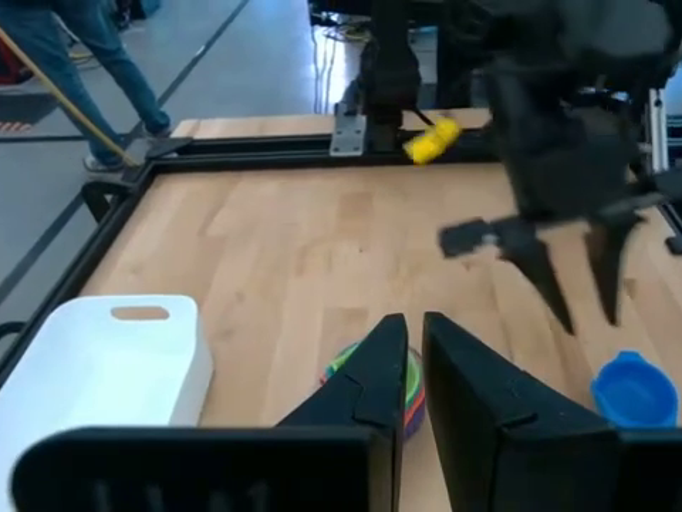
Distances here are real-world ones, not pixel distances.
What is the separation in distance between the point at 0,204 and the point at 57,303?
2.209 meters

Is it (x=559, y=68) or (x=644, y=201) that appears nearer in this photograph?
(x=559, y=68)

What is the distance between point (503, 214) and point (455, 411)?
1.798 ft

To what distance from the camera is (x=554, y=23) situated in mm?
246

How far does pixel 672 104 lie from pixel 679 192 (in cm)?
296.6

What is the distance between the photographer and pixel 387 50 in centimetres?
60.1

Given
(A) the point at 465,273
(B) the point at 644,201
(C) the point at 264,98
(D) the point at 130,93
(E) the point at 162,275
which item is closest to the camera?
(B) the point at 644,201

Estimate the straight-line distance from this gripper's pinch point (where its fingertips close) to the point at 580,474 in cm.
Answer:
6.8

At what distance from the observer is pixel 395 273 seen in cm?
52.6

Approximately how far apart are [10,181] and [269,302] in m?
2.535

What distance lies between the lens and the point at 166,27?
4.089m

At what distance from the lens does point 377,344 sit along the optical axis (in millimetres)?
87

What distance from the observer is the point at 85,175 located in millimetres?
2403

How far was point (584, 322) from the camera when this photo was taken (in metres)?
0.446

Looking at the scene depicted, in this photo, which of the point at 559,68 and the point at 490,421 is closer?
the point at 490,421

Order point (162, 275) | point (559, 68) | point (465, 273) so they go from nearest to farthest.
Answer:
point (559, 68), point (465, 273), point (162, 275)

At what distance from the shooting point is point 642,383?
372 millimetres

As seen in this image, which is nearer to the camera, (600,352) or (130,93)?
(600,352)

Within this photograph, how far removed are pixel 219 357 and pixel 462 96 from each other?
70.1 cm

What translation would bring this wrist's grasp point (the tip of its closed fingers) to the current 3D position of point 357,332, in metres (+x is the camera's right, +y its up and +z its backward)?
(0.000, -0.058, -0.361)

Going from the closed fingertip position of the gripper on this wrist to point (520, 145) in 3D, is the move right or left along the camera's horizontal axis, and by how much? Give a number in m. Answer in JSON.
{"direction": "right", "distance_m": 0.096}

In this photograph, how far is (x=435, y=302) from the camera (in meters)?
0.487

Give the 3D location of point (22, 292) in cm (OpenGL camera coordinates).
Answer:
(-120.2, -13.8, -180.5)

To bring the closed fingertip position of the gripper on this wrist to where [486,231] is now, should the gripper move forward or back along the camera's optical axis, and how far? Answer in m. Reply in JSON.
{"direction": "forward", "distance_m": 0.208}

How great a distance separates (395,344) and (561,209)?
0.239 meters

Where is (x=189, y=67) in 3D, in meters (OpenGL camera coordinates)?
(-1.054, 1.319, -3.298)

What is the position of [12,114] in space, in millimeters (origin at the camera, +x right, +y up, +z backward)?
(-2093, 902, -3062)
